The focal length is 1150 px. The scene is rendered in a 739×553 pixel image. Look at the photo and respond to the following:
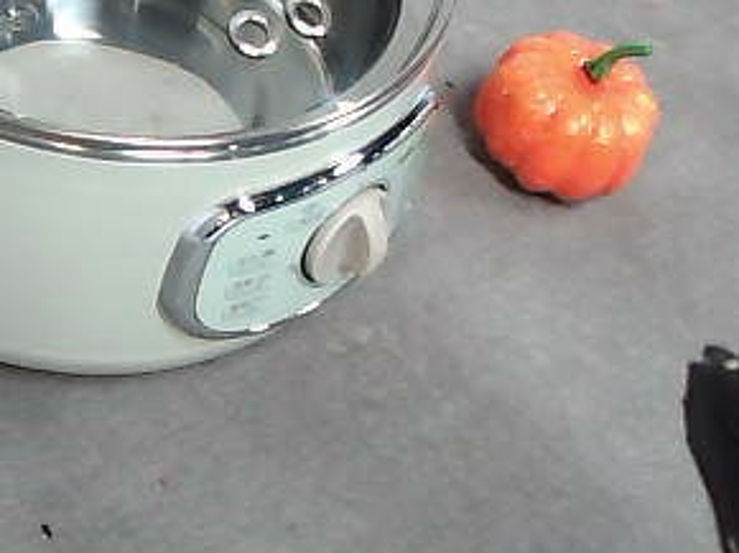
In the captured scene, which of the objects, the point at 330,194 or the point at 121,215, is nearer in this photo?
the point at 121,215

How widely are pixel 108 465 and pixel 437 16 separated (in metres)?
0.198

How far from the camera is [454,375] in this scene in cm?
47.7

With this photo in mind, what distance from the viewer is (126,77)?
1.685 feet

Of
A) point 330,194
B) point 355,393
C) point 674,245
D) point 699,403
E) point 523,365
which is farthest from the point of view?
point 674,245

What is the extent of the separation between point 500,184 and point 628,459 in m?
0.143

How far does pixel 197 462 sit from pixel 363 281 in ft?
0.366

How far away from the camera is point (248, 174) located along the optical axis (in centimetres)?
34.1

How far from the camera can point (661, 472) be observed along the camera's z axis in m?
0.475

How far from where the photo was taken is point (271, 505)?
1.383 feet

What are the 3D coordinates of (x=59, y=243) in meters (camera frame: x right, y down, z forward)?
(-0.094, -0.010, 0.346)

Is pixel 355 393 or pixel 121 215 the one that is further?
pixel 355 393

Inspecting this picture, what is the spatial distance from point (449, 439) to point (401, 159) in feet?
0.405

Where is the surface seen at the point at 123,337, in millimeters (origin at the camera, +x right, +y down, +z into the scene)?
(-82, 21, 388)

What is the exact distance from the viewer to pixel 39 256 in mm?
351

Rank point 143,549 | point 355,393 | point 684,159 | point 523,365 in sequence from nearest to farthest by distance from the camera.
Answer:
point 143,549 < point 355,393 < point 523,365 < point 684,159

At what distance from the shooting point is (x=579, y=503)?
17.97 inches

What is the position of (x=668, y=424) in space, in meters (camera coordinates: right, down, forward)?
(0.122, 0.059, 0.490)

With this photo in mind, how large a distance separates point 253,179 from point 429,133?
0.745 feet

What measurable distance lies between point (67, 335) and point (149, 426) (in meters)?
0.060

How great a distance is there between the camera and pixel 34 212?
0.336 m

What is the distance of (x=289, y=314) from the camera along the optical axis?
0.405m

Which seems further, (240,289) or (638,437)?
(638,437)
